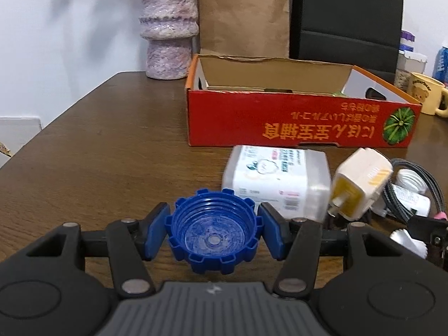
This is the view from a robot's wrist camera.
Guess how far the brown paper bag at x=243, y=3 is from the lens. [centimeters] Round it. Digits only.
53

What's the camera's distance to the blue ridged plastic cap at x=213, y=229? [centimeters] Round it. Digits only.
14

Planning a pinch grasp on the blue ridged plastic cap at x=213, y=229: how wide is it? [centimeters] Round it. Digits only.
5

